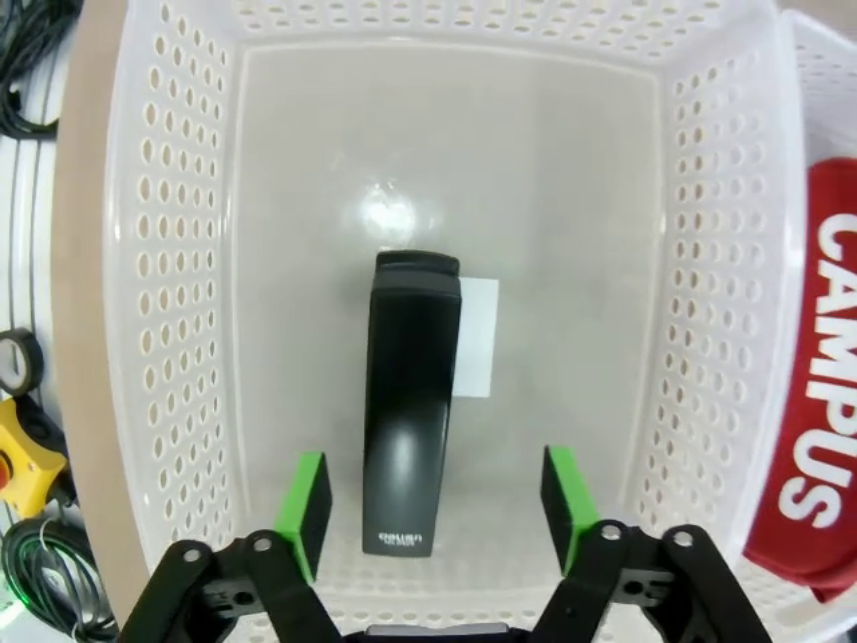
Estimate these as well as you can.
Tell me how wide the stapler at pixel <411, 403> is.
2.7 cm
